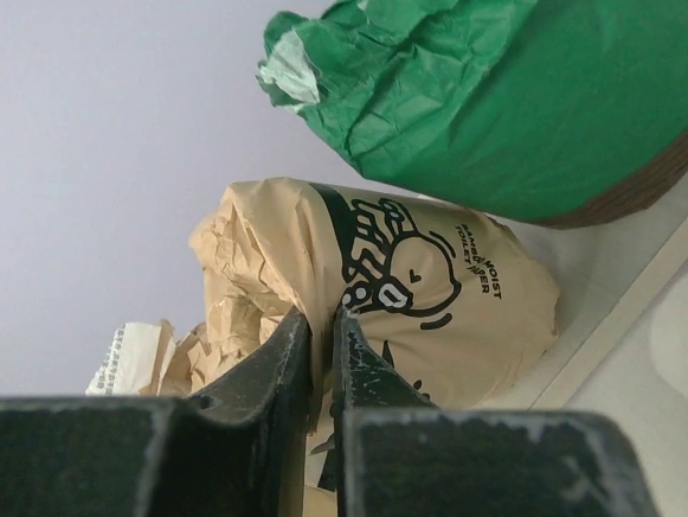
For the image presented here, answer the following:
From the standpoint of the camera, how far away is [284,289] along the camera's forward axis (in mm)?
128

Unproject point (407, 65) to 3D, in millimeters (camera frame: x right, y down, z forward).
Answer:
(19, -56, 134)

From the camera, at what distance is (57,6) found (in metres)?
0.301

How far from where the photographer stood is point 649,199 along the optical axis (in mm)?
187

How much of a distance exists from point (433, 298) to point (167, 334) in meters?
0.137

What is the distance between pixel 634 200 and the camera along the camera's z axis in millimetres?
186

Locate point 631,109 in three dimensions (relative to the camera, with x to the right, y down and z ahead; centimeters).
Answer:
(9.3, -4.8, 14.9)

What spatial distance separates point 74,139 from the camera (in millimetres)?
334

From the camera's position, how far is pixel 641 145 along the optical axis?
0.160 meters

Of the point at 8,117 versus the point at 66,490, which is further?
the point at 8,117

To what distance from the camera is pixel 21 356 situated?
15.36 inches

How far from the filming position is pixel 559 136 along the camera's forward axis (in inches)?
5.87

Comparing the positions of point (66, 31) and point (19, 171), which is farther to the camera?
point (19, 171)

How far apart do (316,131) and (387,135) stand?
31 millimetres

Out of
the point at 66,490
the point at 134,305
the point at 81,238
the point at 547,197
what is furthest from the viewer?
the point at 134,305

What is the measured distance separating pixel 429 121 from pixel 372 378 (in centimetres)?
8.5

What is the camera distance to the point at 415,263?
154mm

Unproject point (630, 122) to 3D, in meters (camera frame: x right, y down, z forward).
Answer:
(0.095, -0.045, 0.152)

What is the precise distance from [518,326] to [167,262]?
11.80 inches

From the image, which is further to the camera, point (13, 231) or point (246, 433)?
point (13, 231)

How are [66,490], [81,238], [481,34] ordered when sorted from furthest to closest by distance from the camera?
1. [81,238]
2. [481,34]
3. [66,490]

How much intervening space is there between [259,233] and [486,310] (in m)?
0.086

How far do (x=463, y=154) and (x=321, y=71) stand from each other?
0.170 feet
